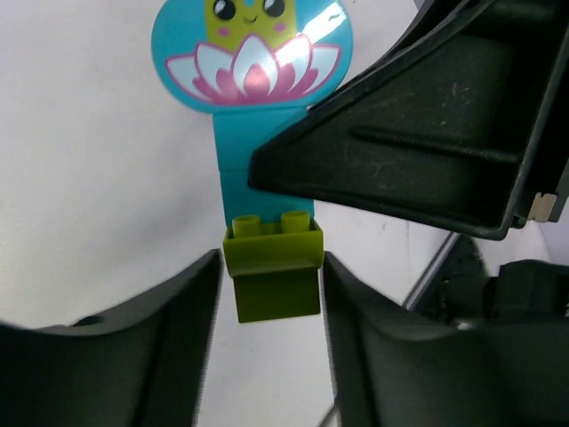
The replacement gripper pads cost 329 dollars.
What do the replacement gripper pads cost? 329 dollars
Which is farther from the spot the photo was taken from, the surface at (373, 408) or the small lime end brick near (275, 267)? small lime end brick near (275, 267)
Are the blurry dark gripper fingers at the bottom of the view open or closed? Partly open
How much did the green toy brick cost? I can't tell the brick's price from the photo.
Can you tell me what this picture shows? Two dark gripper fingers are on either side of a green toy brick attached to a blue piece with a flower and a face on it, with a large black jaw-like part nearby and a pale surface behind.
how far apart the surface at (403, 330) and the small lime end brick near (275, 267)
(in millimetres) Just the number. 53
